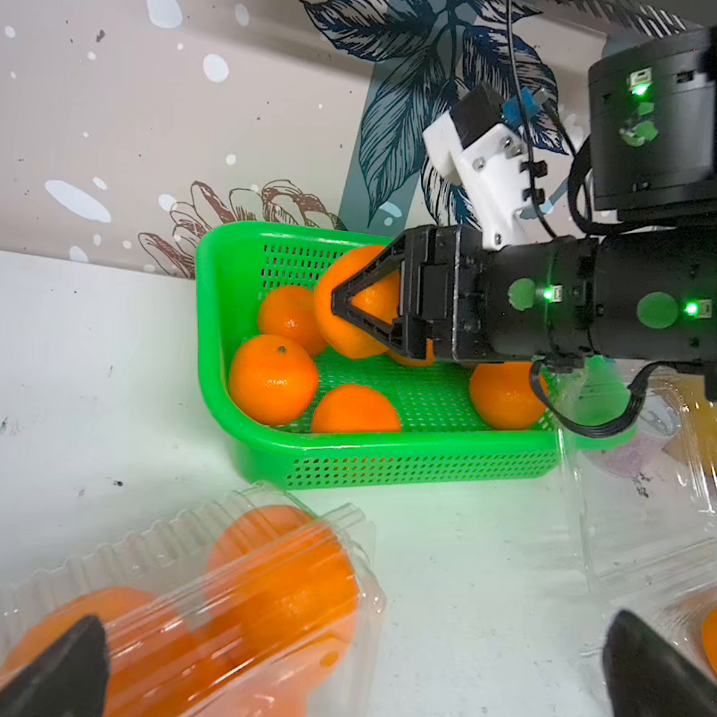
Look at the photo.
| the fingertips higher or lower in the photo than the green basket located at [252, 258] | lower |
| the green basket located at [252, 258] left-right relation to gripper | left |
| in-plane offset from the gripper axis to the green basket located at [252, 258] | left by 9.8 centimeters; down by 6.2 centimeters |
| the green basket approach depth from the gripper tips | 42.2 centimeters |
